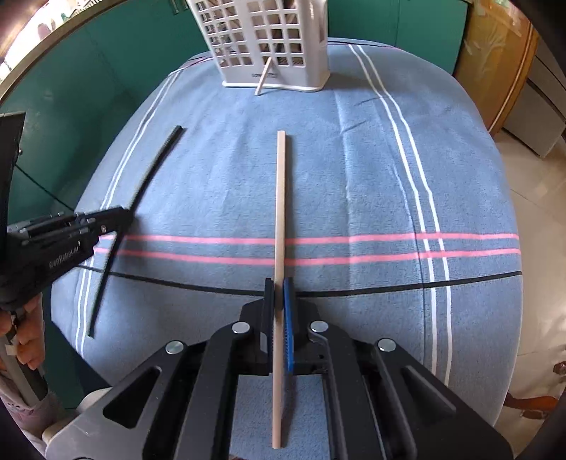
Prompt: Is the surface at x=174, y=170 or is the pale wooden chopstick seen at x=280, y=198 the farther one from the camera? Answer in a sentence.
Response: From the camera's viewpoint, the farther of the surface at x=174, y=170 and the pale wooden chopstick seen at x=280, y=198 is the surface at x=174, y=170.

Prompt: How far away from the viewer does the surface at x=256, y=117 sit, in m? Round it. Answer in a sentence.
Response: The distance between the lens and the surface at x=256, y=117 is 0.20 metres.

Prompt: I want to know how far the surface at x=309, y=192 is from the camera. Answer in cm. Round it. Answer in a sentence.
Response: The surface at x=309, y=192 appears at a camera distance of 16 centimetres.

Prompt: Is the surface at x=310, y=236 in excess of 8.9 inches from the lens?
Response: nope

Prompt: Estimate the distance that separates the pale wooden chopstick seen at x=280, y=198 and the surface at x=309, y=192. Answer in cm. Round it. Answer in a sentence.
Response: The actual distance between the pale wooden chopstick seen at x=280, y=198 and the surface at x=309, y=192 is close to 2 centimetres.

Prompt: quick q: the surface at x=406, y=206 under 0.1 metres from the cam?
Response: nope

